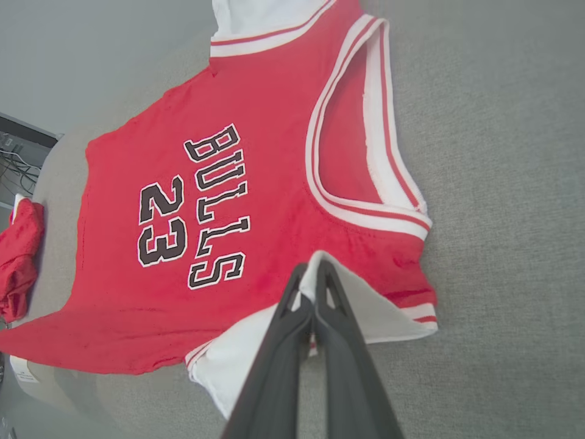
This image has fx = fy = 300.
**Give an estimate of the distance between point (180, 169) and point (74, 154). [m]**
0.330

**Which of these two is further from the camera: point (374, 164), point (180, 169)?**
point (180, 169)

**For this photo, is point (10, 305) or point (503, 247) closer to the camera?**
point (503, 247)

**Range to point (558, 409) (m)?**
0.127

